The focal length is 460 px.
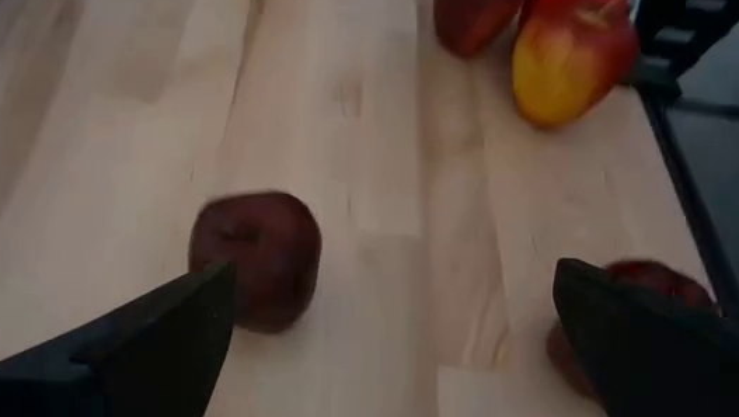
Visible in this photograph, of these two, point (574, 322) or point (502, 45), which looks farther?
point (502, 45)

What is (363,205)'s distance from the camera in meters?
0.29

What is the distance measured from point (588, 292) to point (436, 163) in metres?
0.23

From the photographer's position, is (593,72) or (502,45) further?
(502,45)

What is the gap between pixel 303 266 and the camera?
0.20m

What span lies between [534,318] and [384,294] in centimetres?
9.2

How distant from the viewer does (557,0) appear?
30.3cm

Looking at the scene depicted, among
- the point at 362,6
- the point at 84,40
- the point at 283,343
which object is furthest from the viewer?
the point at 362,6

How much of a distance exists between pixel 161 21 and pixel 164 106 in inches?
3.35

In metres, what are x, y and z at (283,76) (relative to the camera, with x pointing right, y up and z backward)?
(-0.064, 0.098, -0.336)

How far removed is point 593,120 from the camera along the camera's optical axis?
36.6 cm

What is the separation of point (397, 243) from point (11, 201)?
227 millimetres

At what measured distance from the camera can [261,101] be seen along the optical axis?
12.65 inches

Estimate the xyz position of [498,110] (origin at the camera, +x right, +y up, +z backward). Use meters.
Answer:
(0.101, 0.077, -0.354)

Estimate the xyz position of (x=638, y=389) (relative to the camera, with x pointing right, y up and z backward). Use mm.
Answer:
(48, -32, -81)

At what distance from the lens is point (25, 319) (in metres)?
0.23

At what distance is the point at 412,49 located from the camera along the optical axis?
1.223ft

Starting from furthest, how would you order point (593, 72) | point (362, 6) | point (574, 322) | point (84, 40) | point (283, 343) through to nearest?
point (362, 6) → point (84, 40) → point (593, 72) → point (283, 343) → point (574, 322)

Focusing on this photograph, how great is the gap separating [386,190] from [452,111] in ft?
0.30

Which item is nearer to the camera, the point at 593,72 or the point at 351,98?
the point at 593,72

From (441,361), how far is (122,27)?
1.070 feet

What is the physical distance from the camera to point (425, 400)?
0.24 meters

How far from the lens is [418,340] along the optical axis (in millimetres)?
257
